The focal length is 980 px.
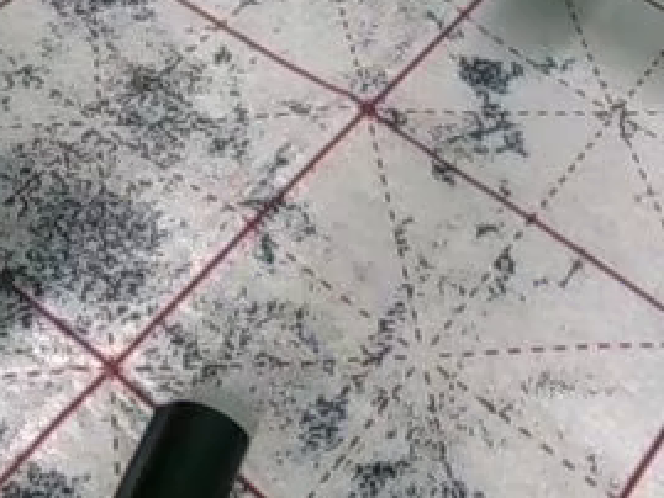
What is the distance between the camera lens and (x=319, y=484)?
20.4 centimetres

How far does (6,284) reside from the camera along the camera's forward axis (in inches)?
8.35

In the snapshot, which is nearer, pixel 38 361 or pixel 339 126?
pixel 38 361

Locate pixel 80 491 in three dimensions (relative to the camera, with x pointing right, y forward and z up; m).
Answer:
(-0.051, 0.191, -0.049)

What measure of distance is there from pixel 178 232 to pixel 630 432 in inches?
4.29

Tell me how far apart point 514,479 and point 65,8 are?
0.549 ft

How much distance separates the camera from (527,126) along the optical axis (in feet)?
0.89

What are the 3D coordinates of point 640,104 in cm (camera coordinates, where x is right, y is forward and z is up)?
(8.2, 28.4, 3.9)

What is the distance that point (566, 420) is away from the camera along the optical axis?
0.23 meters

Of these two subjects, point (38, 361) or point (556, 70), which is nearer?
point (38, 361)

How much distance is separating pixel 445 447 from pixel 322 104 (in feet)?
0.31

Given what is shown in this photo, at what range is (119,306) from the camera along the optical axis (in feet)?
0.71

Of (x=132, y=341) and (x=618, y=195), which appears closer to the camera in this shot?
(x=132, y=341)

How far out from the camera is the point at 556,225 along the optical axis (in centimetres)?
25.4

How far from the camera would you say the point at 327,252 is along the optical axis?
23.5 cm

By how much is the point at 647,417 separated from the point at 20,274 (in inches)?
5.62

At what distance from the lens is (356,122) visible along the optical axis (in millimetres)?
259

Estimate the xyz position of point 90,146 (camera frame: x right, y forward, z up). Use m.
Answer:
(-0.060, 0.238, 0.026)

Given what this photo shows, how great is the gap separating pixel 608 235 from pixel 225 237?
9.5 cm

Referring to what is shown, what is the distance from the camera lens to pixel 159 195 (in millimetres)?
234

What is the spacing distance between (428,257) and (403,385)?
35 mm
